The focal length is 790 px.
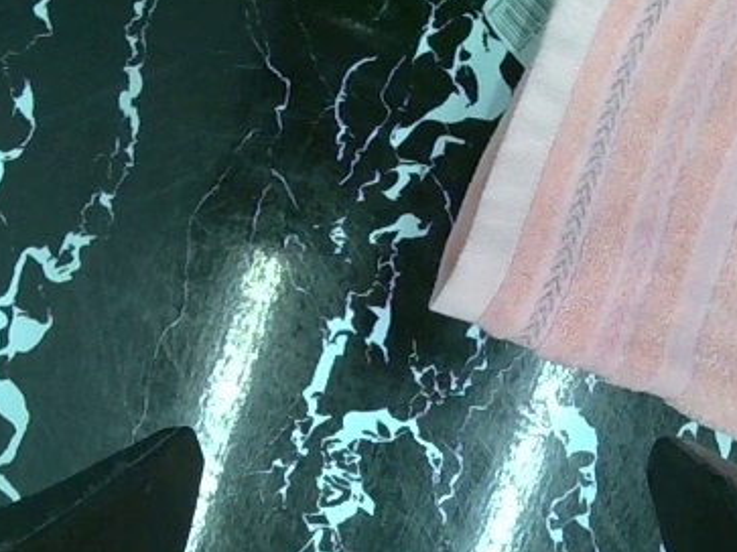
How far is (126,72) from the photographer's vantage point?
1.020ft

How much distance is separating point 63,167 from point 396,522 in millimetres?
187

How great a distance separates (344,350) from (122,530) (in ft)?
0.65

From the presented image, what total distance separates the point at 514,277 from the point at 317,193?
83mm

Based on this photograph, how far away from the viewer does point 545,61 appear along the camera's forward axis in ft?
0.92

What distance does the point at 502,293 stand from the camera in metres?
0.28

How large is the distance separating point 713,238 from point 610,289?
4.7 cm

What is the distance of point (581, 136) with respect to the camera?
28.6 cm

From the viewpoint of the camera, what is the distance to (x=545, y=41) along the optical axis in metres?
0.28

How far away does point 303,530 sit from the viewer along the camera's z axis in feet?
1.02

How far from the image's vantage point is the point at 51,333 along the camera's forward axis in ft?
1.03

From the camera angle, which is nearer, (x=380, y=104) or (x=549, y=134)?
(x=549, y=134)

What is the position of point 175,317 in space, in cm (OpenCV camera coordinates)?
(-7.4, 1.7, 31.2)

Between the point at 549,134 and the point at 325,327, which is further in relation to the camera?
the point at 325,327

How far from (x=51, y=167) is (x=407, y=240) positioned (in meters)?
0.14

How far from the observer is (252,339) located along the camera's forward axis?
1.018 ft

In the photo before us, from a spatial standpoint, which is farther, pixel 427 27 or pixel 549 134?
pixel 427 27

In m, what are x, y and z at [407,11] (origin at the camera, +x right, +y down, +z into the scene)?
(0.015, -0.099, 0.306)

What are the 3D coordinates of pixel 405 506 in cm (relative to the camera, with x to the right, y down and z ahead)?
(1.5, 9.2, 30.9)

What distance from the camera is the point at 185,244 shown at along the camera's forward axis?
311mm

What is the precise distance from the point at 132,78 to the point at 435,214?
0.406 feet
